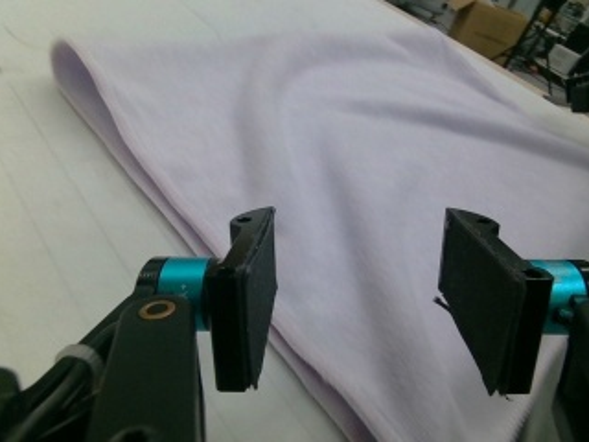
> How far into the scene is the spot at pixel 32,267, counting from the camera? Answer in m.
0.148
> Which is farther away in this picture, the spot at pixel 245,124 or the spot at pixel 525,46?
spot at pixel 525,46
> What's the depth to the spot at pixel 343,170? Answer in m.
0.239
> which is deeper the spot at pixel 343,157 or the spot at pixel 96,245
spot at pixel 343,157
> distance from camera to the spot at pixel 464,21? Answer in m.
2.483
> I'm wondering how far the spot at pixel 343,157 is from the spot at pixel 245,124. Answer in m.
0.063
